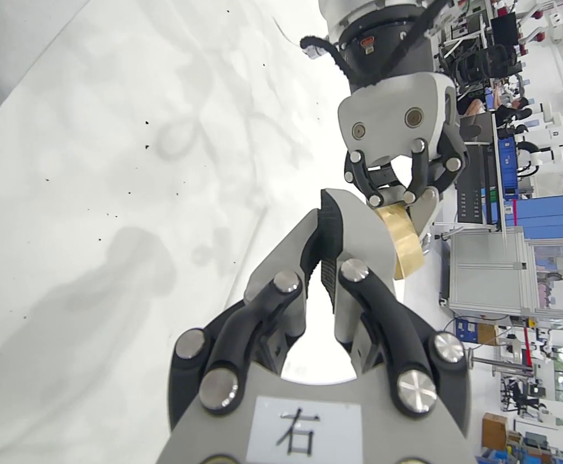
Q: Can you tell if the spot at (34,91) is closer to the camera than the spot at (540,115)? Return a boolean.
A: True
Q: How much distance separates the camera from the spot at (406,137)?
A: 15.1 cm
Q: Is distance camera to the spot at (232,299) smaller than 40 cm? Return a boolean.
A: True
Q: Which lies at a shorter distance from the camera: the spot at (542,349) or the spot at (156,33)?
A: The spot at (156,33)
Q: What's the camera depth reading for the spot at (483,227)?
A: 259.4 cm
Q: For the log: distance between the spot at (540,115) and the spot at (406,137)?
A: 542.7 cm
